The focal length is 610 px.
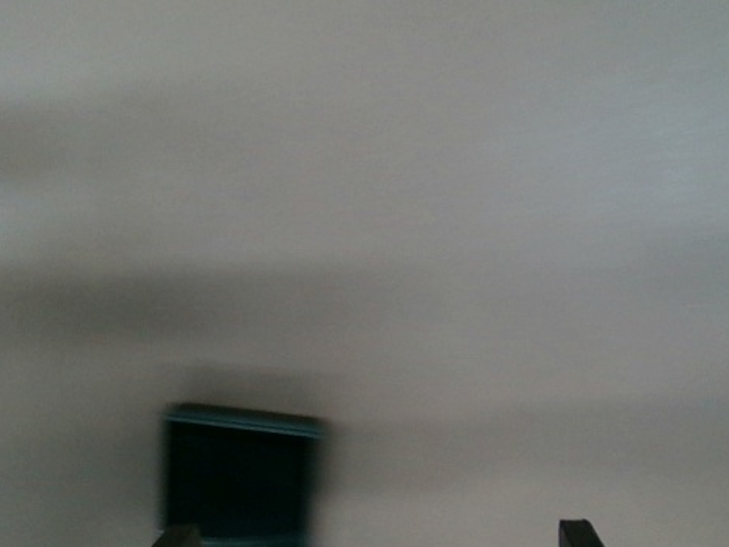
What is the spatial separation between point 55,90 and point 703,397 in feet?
1.06

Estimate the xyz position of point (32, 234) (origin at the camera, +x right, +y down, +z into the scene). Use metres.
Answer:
(-0.151, -0.017, 0.292)

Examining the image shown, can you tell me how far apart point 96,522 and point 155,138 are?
0.611 ft

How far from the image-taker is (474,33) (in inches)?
10.32

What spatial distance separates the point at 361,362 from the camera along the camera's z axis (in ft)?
0.91

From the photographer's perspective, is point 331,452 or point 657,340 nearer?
point 657,340

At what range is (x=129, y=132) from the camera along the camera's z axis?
0.930ft

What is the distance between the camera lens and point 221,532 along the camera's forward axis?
27.7cm

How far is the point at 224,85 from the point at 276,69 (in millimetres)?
24

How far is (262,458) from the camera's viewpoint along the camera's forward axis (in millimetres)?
271

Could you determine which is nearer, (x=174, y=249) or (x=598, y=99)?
(x=598, y=99)

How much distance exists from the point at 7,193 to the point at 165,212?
0.07 metres

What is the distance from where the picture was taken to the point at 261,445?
0.27 meters

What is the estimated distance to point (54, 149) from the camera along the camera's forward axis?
0.29 meters

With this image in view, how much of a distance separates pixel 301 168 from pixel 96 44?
104mm

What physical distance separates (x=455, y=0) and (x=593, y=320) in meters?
0.15

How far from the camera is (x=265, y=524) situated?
0.28 meters

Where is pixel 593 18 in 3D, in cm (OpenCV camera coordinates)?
(9.7, -10.8, 25.6)

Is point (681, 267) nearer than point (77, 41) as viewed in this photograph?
Yes

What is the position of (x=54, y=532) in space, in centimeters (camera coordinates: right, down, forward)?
(-15.2, 12.7, 30.3)

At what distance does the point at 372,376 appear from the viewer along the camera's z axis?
0.28 m
